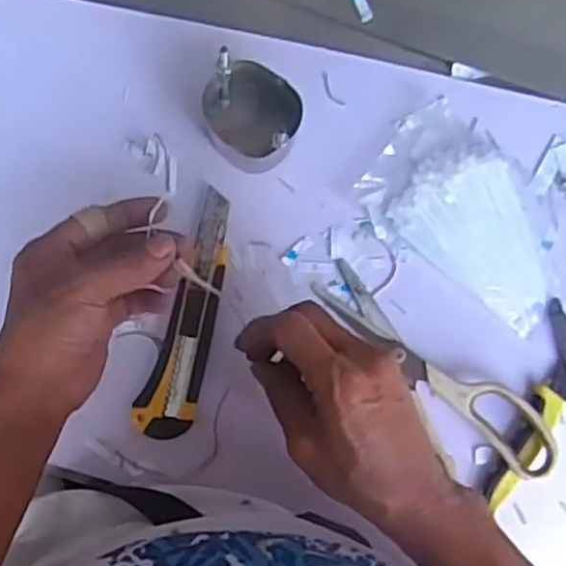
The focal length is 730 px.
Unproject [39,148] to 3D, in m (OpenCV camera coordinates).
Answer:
(-0.175, -0.096, 0.513)

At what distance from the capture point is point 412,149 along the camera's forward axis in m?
0.524

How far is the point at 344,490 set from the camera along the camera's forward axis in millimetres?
381

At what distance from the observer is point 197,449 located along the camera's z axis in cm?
49.6

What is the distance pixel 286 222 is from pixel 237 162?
0.054m

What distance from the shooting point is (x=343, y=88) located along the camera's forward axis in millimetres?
525

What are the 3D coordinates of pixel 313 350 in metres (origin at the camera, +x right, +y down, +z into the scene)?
(0.015, 0.036, 0.384)

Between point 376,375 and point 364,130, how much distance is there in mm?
206

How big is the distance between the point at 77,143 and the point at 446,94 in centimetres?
25.5

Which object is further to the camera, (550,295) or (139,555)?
(550,295)

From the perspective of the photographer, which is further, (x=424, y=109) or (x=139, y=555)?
(x=424, y=109)

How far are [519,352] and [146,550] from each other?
298 mm

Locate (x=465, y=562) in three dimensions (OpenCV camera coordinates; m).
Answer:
(0.088, 0.137, 0.360)

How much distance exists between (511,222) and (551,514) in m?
0.198

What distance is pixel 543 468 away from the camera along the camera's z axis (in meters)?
0.491

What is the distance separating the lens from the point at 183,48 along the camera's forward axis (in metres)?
0.511

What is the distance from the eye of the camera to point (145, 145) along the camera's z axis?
514 millimetres

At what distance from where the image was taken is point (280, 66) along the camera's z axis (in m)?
0.521

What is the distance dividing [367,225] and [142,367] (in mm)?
184

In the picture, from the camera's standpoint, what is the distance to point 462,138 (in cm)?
52.3

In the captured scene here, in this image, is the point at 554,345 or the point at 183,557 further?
the point at 554,345
